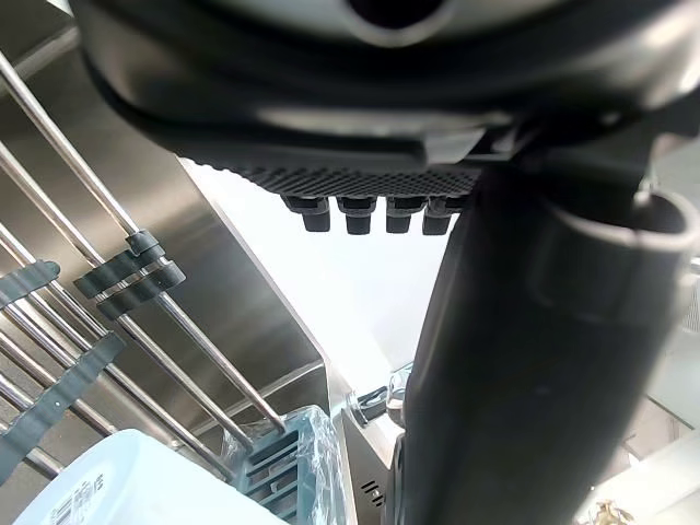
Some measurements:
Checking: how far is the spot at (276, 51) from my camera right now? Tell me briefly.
39 mm or so.

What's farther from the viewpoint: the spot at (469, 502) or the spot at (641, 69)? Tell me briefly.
The spot at (469, 502) lies farther out.

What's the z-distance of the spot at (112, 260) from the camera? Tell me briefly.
It's 202 mm away.

